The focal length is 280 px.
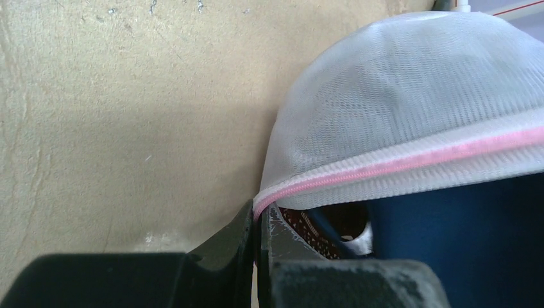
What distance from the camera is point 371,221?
0.574 feet

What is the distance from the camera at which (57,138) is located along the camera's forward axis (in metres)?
0.125

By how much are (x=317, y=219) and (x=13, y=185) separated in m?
0.144

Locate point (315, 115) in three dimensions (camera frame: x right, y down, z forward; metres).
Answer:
(0.020, -0.020, 0.138)

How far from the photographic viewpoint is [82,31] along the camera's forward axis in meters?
0.130

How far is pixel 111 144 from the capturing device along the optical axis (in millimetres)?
140

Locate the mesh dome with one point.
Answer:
(411, 90)

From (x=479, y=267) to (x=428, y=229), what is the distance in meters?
0.039

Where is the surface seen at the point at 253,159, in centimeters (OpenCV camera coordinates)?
(-1.7, 0.2, 20.5)

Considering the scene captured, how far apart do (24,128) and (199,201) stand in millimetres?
93

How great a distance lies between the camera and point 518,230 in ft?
0.537

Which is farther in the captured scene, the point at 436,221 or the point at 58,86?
the point at 436,221

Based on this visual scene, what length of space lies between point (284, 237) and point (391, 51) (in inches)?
3.98

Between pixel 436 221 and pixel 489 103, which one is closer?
pixel 489 103

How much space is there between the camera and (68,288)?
3.2 centimetres

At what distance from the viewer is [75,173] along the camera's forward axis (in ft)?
0.428

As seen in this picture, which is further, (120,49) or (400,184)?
(120,49)

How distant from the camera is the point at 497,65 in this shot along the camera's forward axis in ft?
0.359
